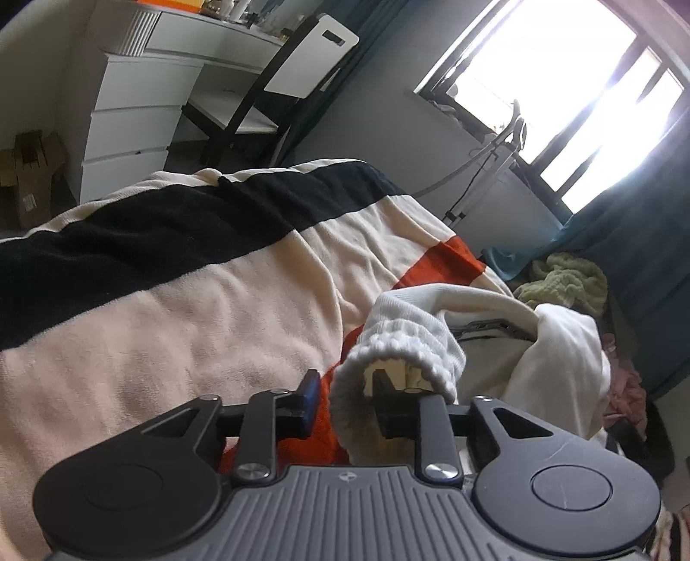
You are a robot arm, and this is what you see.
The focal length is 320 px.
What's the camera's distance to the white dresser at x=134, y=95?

The camera is 25.6 in from the white dresser at x=134, y=95.

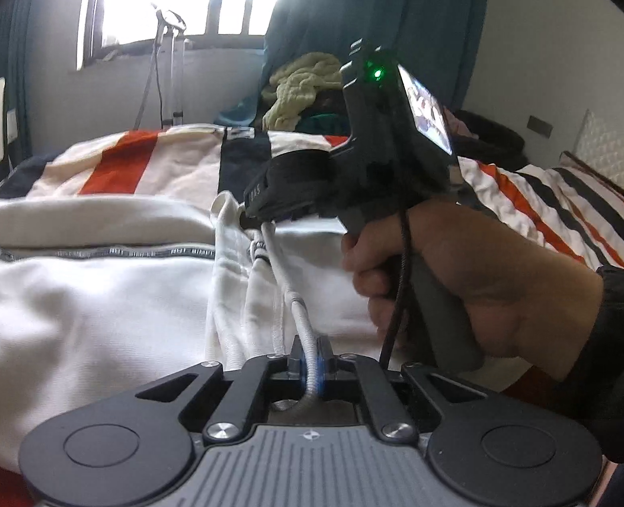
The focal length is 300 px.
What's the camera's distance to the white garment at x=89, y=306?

The camera is 5.7 in from the white garment at x=89, y=306.

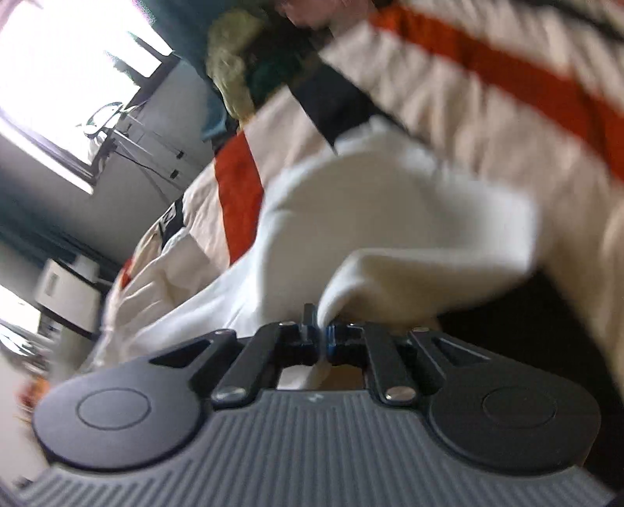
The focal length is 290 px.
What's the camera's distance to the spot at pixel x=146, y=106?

The camera is 50.1 in from the spot at pixel x=146, y=106.

